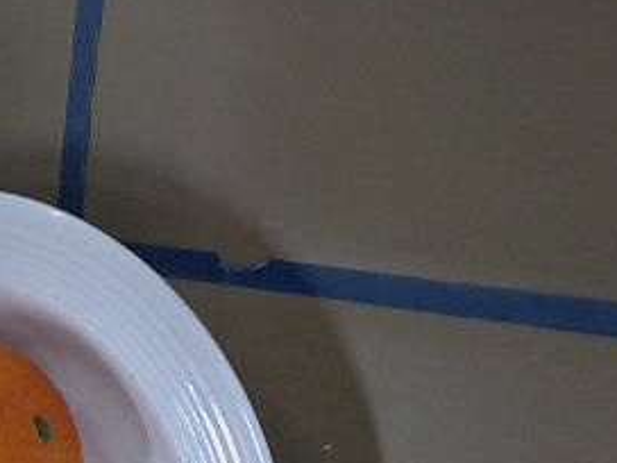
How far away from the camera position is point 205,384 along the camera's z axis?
11.64 inches

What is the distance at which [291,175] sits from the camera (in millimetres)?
322

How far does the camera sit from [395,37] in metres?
0.312

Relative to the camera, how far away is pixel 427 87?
31.0cm

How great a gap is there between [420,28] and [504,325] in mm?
89

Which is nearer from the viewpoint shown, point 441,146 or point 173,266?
point 441,146

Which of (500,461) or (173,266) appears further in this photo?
(173,266)

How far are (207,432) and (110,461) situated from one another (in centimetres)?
5.4

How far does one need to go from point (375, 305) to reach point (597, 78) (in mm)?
90

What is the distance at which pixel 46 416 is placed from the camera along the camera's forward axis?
307 millimetres

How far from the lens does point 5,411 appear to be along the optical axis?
294 millimetres

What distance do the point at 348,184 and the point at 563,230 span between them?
0.205 ft

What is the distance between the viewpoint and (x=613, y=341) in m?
0.298

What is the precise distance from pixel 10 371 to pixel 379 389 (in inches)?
4.29

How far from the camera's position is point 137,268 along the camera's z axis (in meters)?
0.300

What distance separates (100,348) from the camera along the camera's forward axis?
311 millimetres

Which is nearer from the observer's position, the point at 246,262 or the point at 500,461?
the point at 500,461

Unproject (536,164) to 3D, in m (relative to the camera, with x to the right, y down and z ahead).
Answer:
(0.064, -0.019, 0.302)

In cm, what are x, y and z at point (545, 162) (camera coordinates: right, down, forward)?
(6.6, -1.9, 30.1)

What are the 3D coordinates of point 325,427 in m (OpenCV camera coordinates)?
(0.005, 0.059, 0.321)

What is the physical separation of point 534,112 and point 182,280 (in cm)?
11.9
